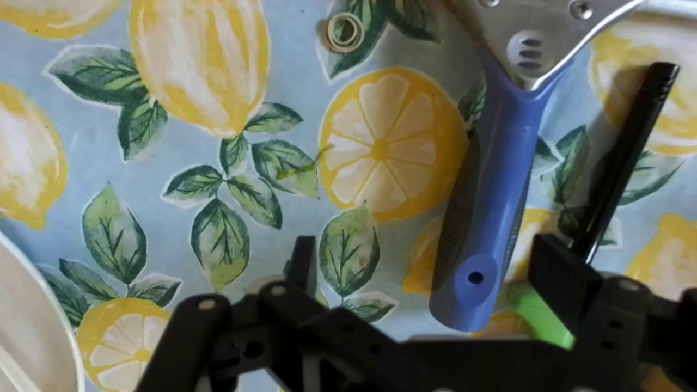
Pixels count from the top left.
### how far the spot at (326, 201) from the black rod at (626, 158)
147 mm

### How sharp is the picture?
Slightly soft and grainy

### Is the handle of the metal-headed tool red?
No, the handle is blue.

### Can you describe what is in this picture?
A black gripper is over a lemon-patterned surface with a blue-handled metal tool, a black stick-like object, a small coiled ring, something green and the edge of a pale round container.

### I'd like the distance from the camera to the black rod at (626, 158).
190 mm

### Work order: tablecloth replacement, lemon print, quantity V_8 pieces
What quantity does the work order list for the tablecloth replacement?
V_8 pieces

